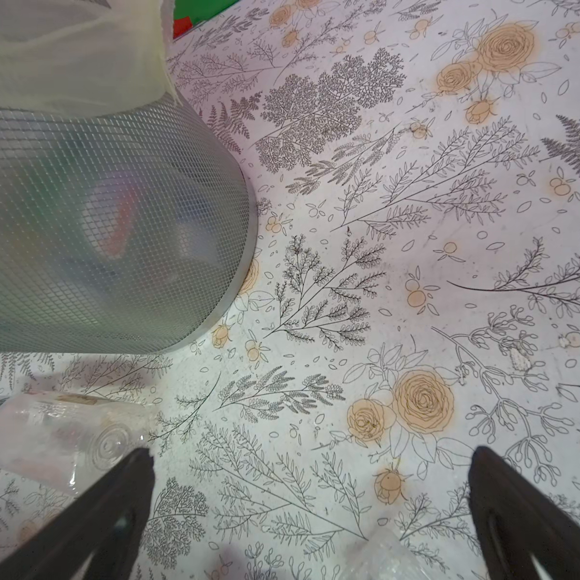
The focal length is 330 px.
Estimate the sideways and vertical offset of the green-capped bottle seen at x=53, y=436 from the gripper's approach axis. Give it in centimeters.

left: 20.5cm, down: 12.7cm

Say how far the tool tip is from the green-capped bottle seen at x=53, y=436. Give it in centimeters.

26.7cm

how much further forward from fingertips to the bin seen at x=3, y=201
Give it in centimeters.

7.0cm

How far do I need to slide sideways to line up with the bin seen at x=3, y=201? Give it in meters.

left: 0.128m

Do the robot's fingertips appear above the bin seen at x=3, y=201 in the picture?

no

